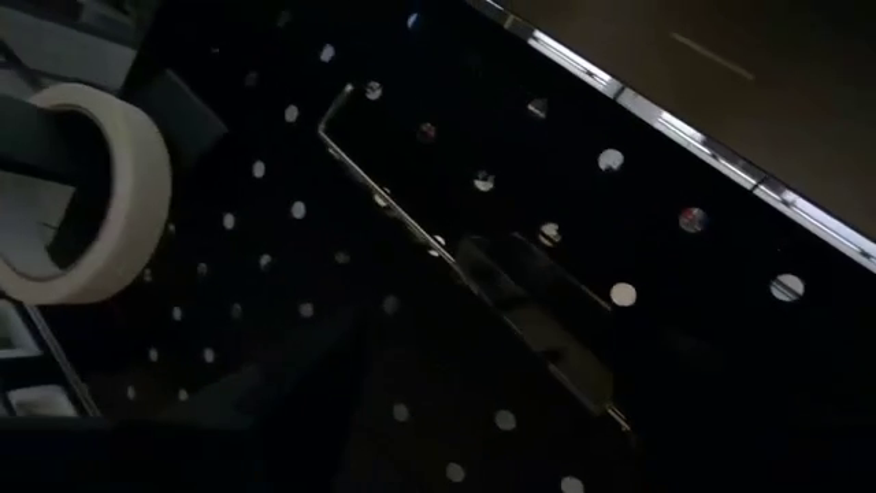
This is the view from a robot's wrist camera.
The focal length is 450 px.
The gripper should point straight at the thin metal hook at (397, 210). How far must it move in each in-plane direction? Left by 2.8 cm and up by 0.5 cm
how much further does the gripper need to advance to be level with the thin metal hook at (397, 210) 8.3 cm
